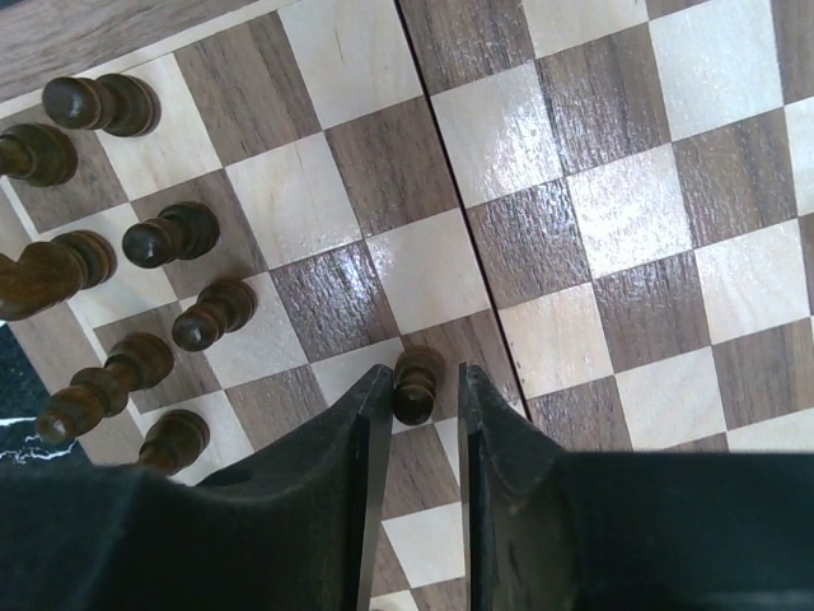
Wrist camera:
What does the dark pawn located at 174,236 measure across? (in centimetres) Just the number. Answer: 1.2
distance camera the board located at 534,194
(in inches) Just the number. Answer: 5.9
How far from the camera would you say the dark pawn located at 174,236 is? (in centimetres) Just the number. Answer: 13.6
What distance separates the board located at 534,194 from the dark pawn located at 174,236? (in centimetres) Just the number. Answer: 9.3
